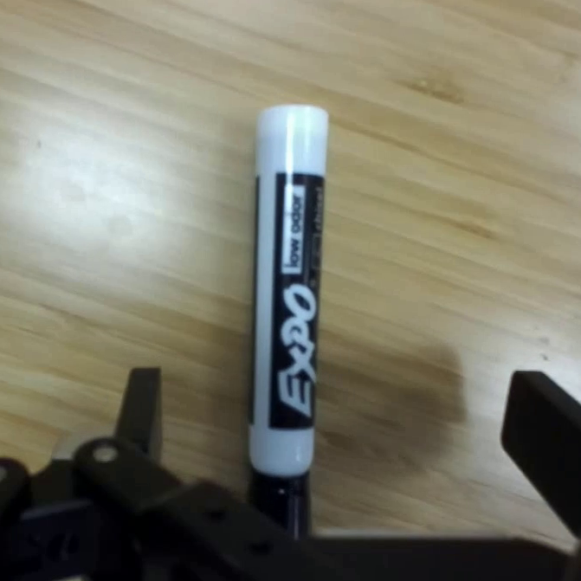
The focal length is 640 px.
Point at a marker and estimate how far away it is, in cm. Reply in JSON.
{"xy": [293, 126], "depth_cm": 14.5}
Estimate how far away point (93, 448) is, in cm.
11.5
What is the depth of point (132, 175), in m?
0.17
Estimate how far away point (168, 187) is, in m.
0.17
